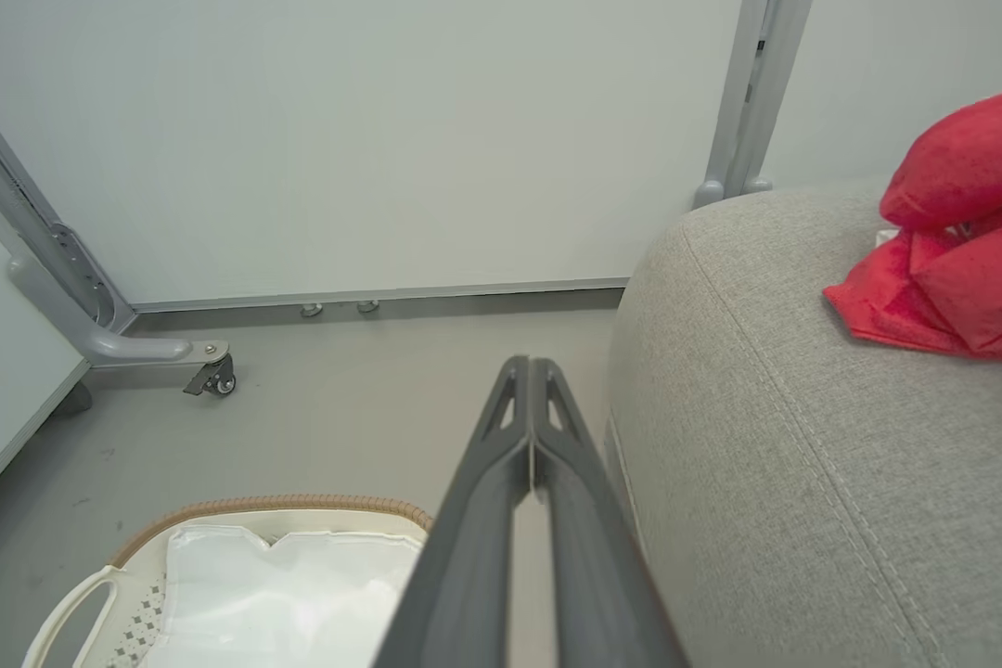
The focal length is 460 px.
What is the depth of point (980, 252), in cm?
19.5
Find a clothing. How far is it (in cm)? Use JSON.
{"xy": [988, 251], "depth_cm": 19.2}
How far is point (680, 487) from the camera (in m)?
0.29
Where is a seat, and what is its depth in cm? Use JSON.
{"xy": [802, 446], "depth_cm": 21.8}
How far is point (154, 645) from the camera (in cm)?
38.1
